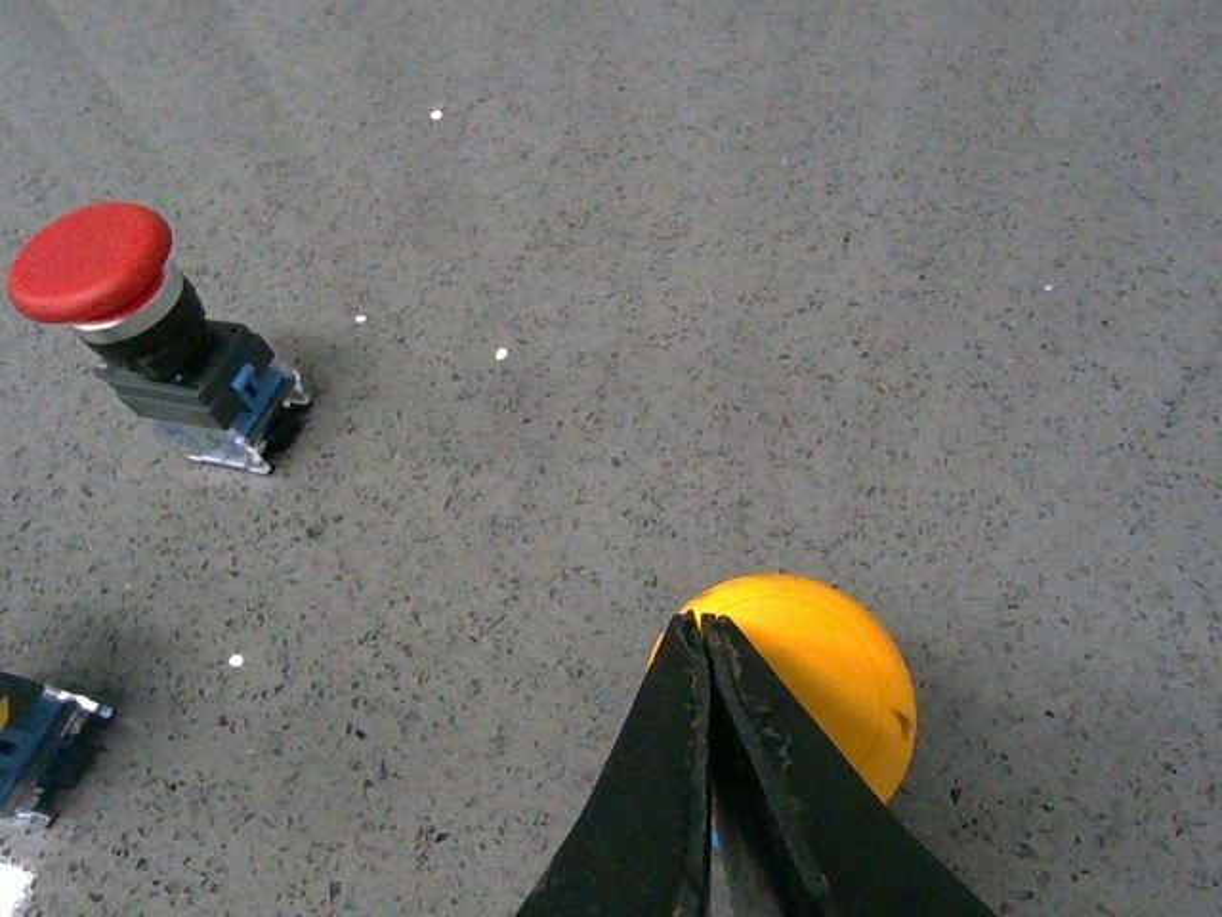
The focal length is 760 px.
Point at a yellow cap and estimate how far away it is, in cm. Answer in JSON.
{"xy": [825, 667], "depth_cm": 10.5}
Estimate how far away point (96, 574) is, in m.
0.23
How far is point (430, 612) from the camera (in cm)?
20.8
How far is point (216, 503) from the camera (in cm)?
23.5
